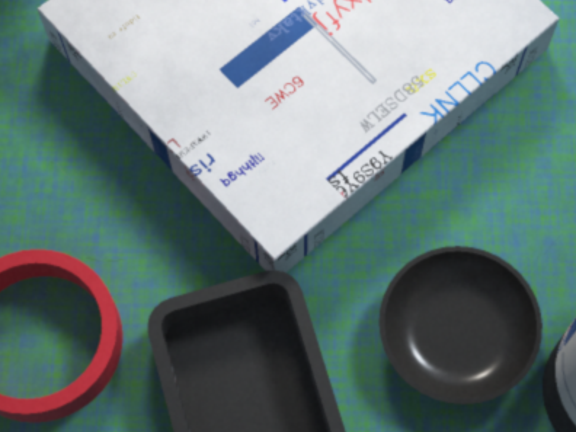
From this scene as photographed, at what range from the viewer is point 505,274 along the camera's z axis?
698 mm

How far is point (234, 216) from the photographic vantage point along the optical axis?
68.7 cm

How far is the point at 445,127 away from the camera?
729mm

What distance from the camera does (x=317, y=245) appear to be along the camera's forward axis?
720 mm

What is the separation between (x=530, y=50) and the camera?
0.735 m

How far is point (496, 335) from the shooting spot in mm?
697

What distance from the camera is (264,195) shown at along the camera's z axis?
0.691m

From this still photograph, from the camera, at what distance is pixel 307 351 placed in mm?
673

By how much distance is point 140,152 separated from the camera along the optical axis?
0.744 m
